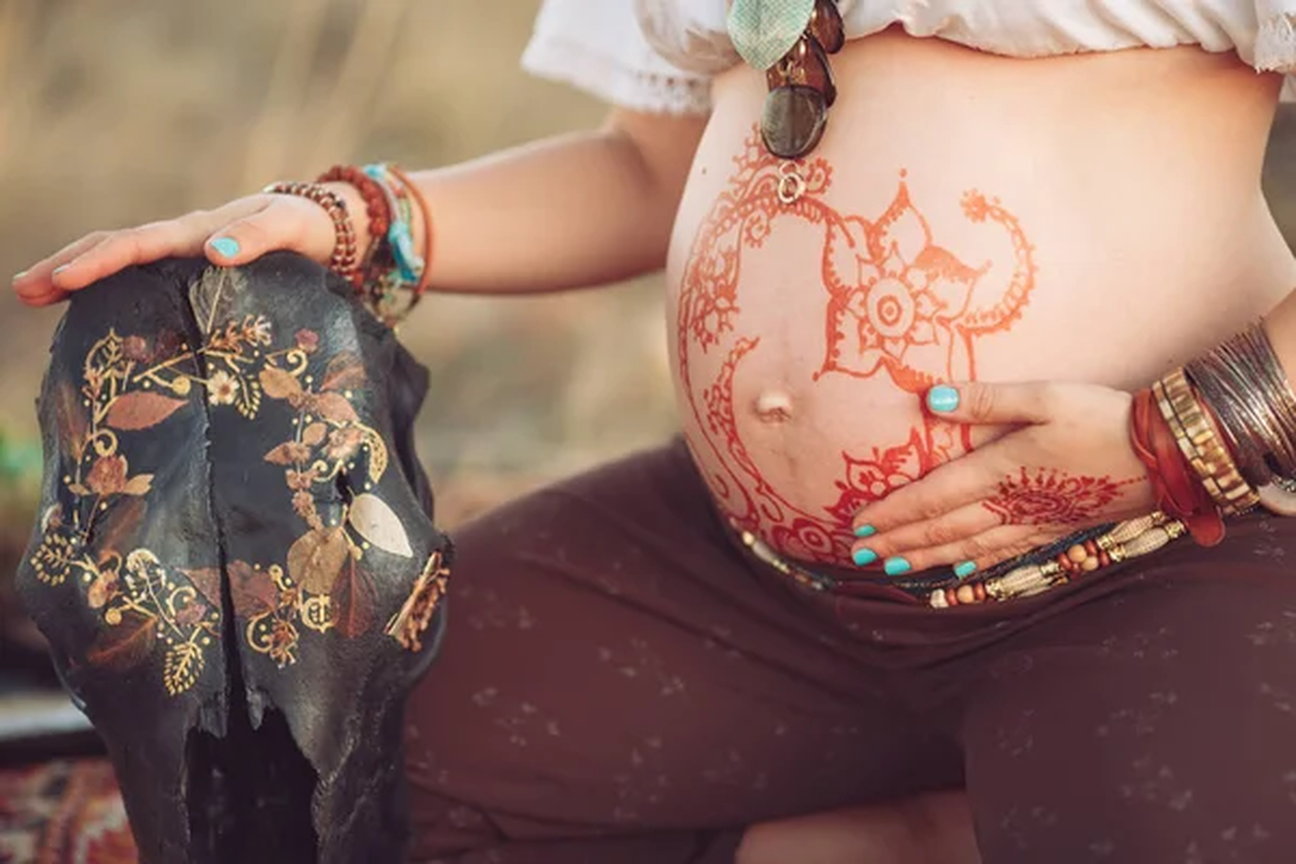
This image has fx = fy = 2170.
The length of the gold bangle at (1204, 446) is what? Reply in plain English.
In the real world, the longest dimension of the gold bangle at (1204, 446) is about 0.068 m.

